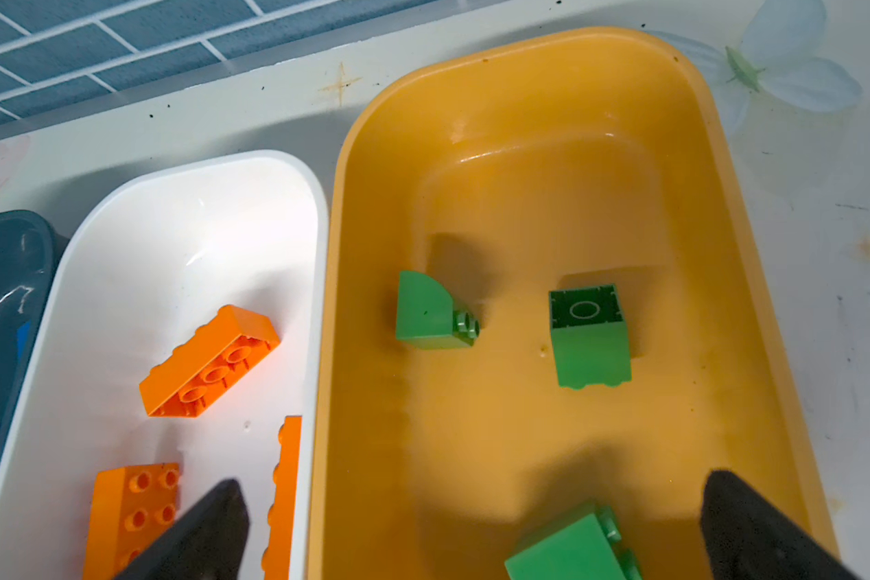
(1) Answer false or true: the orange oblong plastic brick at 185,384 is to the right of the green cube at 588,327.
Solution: False
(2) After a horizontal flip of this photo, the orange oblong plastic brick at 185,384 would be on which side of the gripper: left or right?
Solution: Right
